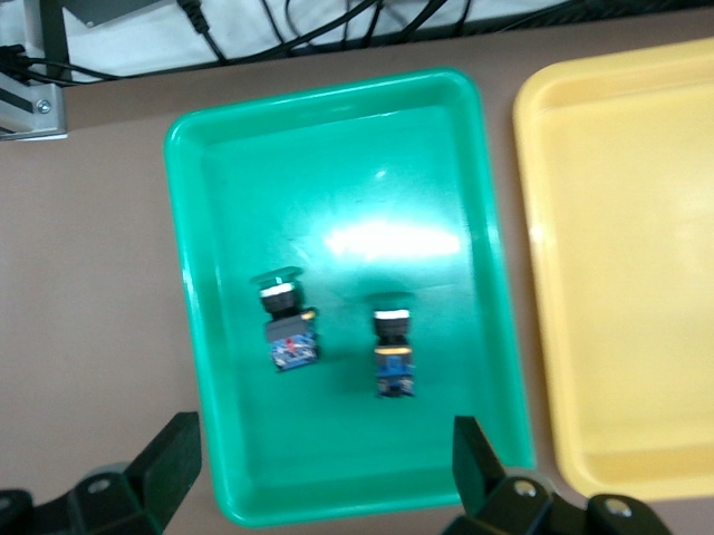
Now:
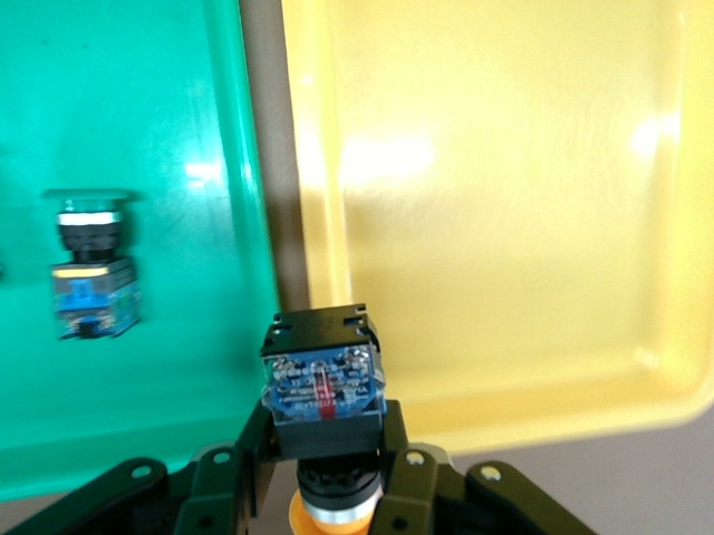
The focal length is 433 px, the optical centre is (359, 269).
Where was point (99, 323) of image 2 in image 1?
[403, 386]
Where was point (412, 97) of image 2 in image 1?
[604, 216]
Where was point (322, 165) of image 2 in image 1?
[551, 270]
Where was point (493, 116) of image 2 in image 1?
[668, 224]
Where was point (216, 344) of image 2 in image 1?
[465, 403]
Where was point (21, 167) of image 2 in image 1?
[338, 281]
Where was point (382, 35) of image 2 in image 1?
[579, 176]
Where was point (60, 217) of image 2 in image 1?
[376, 313]
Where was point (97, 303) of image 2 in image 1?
[403, 372]
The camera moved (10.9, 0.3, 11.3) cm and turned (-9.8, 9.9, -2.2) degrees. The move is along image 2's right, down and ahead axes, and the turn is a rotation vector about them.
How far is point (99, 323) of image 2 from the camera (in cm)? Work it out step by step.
Match in image 1: (403, 386)
Lens distortion: small
Corrected for the turn = (403, 386) rotated by (9.8, -9.9, 2.2) degrees = (325, 309)
Parallax in x = 325 − 99 = 226 px
Pixels from centre = 325 − 359 = -34 px
Depth = (focal length × move right − pixels from centre × move ahead) / parallax = (433 × 10.9 − (-34) × 11.3) / 226 = (4719.7 − (-384.2)) / 226 = 5103.9 / 226 = 22.6 cm
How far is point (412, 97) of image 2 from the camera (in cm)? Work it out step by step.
Match in image 1: (604, 216)
Lens distortion: small
Corrected for the turn = (604, 216) rotated by (9.8, -9.9, 2.2) degrees = (522, 153)
Parallax in x = 522 − 412 = 110 px
Pixels from centre = 522 − 359 = 163 px
Depth = (focal length × move right − pixels from centre × move ahead) / parallax = (433 × 10.9 − 163 × 11.3) / 110 = (4719.7 − 1841.9) / 110 = 2877.8 / 110 = 26.2 cm
